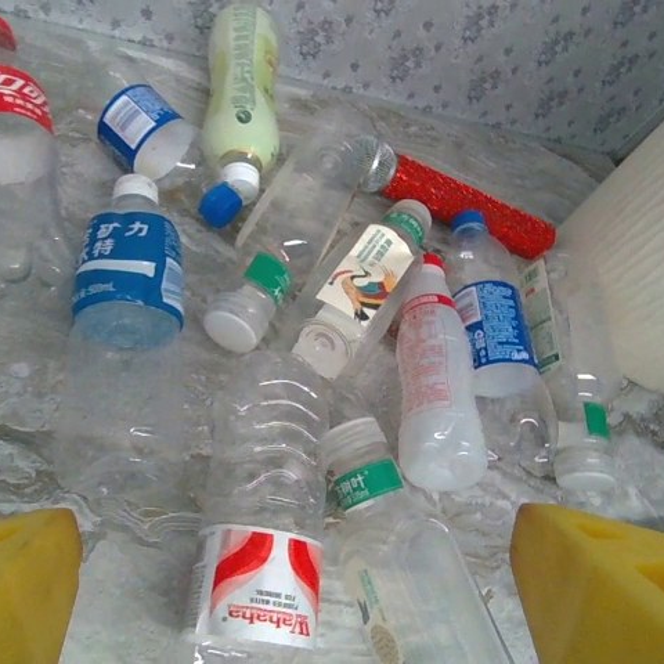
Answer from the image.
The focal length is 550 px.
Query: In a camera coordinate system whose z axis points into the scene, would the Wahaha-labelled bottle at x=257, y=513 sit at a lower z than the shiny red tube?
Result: Yes
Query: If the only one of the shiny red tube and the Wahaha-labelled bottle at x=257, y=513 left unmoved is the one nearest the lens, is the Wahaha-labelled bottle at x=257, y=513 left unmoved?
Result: Yes
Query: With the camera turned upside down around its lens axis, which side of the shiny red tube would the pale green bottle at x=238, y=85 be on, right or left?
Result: Right
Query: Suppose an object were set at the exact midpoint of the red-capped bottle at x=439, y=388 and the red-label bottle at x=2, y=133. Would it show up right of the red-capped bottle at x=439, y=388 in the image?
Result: No
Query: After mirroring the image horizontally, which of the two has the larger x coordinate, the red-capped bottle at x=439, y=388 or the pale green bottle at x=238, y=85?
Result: The pale green bottle
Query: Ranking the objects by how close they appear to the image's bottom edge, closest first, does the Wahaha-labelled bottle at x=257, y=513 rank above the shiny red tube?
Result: Yes
